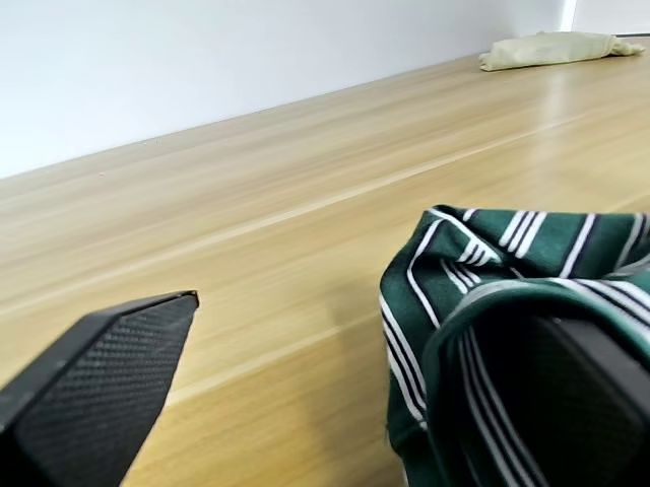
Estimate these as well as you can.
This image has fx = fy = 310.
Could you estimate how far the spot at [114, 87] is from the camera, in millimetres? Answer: 461
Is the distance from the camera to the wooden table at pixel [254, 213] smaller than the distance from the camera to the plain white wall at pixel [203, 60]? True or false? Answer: true
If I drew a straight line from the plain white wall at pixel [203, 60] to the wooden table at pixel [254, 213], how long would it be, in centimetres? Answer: 36.9
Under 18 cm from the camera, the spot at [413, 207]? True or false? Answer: false
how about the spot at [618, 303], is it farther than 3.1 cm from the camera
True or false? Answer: true
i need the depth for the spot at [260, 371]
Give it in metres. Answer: 0.143
